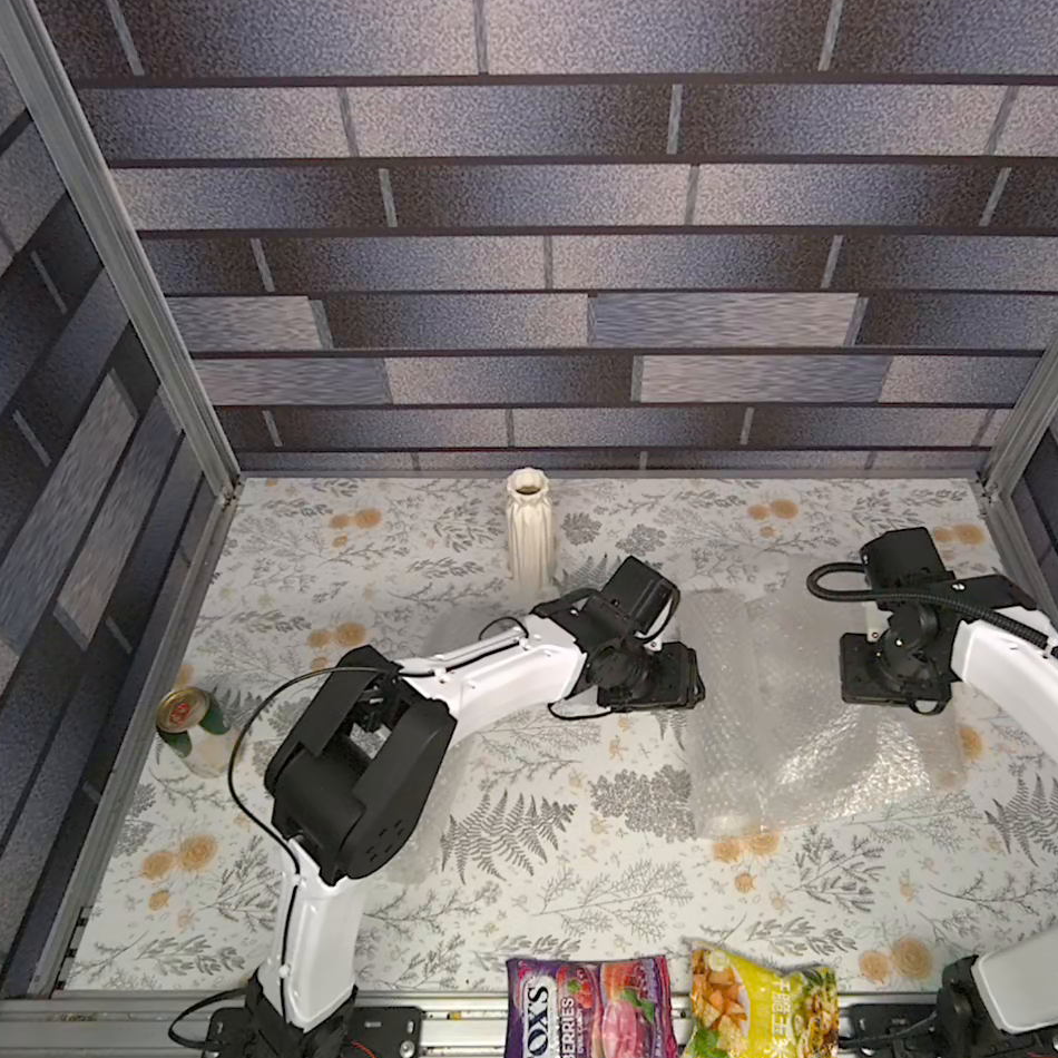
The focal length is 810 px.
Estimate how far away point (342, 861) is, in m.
0.513
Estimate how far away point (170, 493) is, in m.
1.133
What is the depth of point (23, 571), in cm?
81.9
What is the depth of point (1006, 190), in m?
0.941
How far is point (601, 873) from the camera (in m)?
0.861
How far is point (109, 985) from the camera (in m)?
0.797
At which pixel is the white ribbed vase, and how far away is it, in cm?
(529, 491), 98.0 cm
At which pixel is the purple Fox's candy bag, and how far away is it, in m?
(578, 1037), 0.738 m
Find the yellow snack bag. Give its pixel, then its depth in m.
(754, 1028), 0.733 m
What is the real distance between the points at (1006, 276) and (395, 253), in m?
0.772
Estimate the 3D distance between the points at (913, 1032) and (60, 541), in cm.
99.8
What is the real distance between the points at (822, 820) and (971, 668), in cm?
33.3
